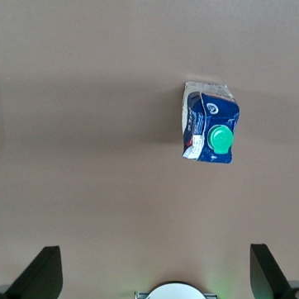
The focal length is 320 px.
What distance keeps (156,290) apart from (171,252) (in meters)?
0.100

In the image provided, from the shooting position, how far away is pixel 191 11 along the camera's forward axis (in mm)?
529

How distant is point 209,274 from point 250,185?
9.13 inches

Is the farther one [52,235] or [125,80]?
[52,235]

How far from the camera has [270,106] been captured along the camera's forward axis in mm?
570

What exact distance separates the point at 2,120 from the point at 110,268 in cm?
38.7

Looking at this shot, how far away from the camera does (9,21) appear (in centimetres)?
56.7

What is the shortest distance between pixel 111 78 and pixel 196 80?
153 mm

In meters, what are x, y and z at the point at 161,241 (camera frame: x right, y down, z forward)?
(0.027, 0.196, 0.693)

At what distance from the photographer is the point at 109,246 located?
27.97 inches

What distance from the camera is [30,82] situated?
60.1 cm

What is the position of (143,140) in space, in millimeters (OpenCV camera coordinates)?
(-11, -17, 619)

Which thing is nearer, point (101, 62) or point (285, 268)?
point (101, 62)

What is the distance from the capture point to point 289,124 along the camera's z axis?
578 millimetres

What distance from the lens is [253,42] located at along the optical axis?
53.5cm

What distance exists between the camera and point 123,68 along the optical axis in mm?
575

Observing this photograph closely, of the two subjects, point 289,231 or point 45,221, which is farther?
point 45,221

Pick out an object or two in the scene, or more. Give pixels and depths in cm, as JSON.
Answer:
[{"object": "milk", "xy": [209, 122], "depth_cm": 40.3}]
